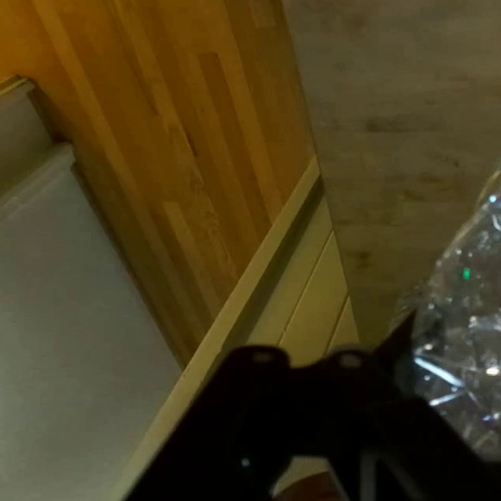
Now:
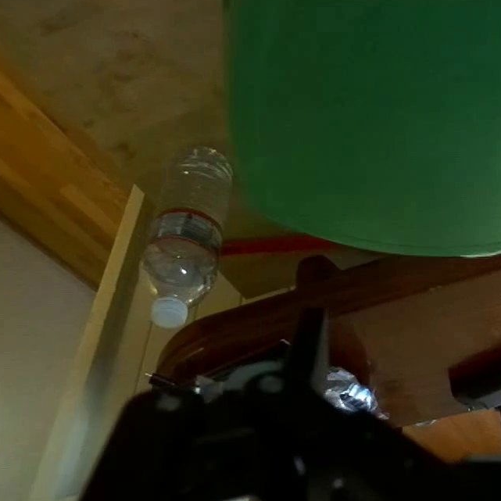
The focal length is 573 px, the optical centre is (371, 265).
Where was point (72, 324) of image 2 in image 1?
[114, 332]
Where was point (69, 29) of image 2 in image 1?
[391, 135]
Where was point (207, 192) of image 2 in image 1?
hidden
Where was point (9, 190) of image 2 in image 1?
[116, 186]
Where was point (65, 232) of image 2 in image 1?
[147, 242]
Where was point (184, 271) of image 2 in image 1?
hidden
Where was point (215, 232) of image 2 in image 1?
hidden
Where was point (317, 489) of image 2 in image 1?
on the gripper
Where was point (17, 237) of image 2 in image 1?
[102, 231]
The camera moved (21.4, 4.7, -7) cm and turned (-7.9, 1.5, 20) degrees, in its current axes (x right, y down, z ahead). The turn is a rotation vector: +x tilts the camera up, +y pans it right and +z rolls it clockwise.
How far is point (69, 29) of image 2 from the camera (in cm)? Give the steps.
Same point in image 1: (391, 135)
Lens distortion: small
Corrected for the turn = (391, 135) rotated by (7.9, -1.5, -20) degrees = (315, 54)
Disparity in x = 315 − 69 = 246 px
Pixels from centre = 315 − 371 = -56 px
Depth = (focal length × move right − pixels from centre × move ahead) ÷ disparity = (573 × 21.4 − (-56) × (-7)) ÷ 246 = (12262.2 − 392) ÷ 246 = 11870.2 ÷ 246 = 48.3 cm
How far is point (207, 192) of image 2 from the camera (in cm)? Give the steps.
Same point in image 1: hidden, so can't triangulate
Estimated depth ≈ 53.6 cm
